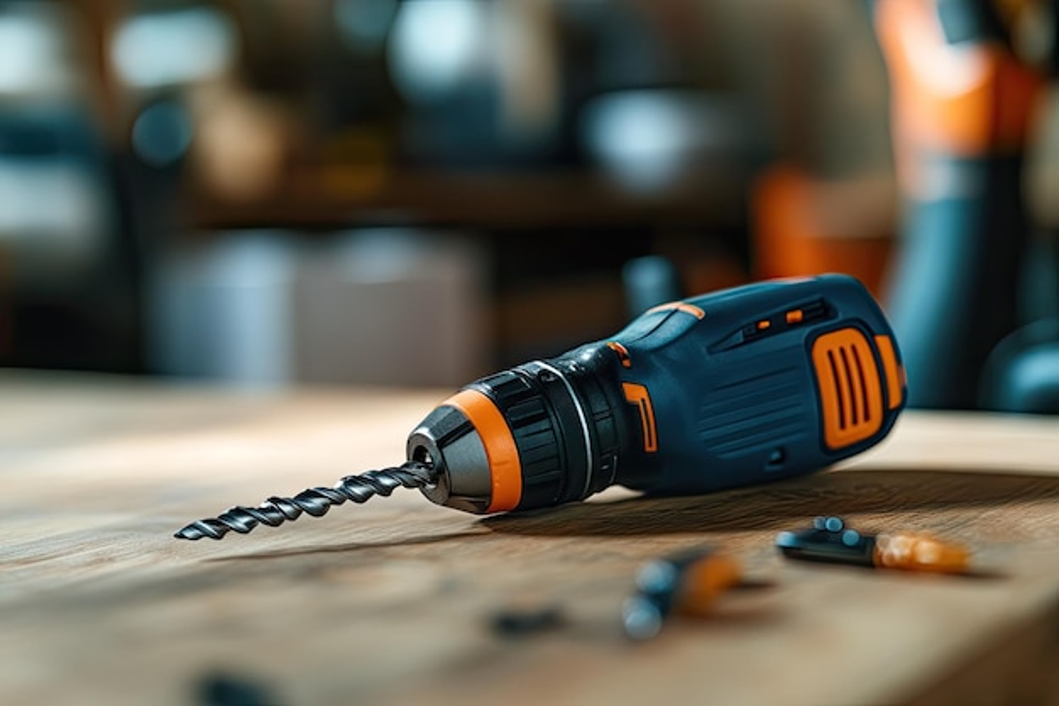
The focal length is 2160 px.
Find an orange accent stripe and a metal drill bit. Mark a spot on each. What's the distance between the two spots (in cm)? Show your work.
Orange accent stripe: at (494, 447), depth ≈ 72.3 cm
Metal drill bit: at (312, 501), depth ≈ 75.1 cm
Gap in the image plane ≈ 6.7 cm
Depth gap = 75.1 - 72.3 = 2.8 cm
Distance = √(gap in the image plane² + depth gap²) = √(6.7² + 2.8²) = 7.3 cm
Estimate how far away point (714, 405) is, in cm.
76.1
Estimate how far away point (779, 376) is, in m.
0.77
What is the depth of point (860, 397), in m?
0.79
